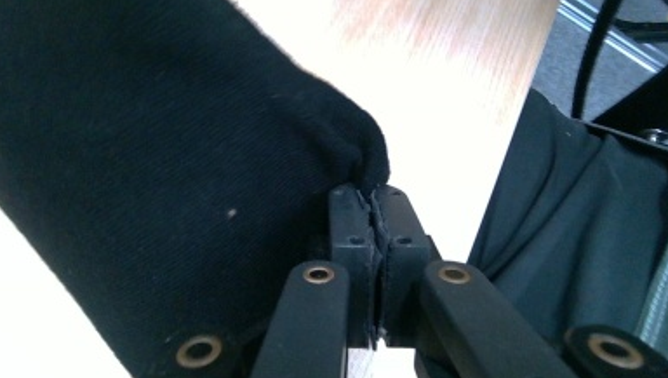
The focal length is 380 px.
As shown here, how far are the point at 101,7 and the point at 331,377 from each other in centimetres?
12.4

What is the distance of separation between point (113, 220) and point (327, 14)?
10.4cm

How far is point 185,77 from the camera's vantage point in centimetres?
11.5

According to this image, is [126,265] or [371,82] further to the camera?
[371,82]

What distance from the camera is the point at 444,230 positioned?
0.134m

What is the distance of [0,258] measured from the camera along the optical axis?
9.9cm

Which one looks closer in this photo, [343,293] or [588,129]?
[343,293]

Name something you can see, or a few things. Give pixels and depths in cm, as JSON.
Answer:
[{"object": "black cloth", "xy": [157, 176], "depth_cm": 10.9}]

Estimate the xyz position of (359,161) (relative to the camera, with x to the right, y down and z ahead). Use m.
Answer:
(0.007, -0.008, 0.108)

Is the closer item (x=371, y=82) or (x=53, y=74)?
(x=53, y=74)

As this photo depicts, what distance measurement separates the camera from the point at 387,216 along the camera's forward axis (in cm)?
8.6

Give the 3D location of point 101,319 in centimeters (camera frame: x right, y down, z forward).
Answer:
(-6.1, 3.4, 9.6)

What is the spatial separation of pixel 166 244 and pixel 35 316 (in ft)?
0.125

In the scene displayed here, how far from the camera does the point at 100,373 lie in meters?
0.099

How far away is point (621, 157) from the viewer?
0.836 ft

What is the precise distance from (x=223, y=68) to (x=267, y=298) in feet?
0.233

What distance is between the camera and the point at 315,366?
0.050 metres

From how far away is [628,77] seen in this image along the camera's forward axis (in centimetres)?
101.2
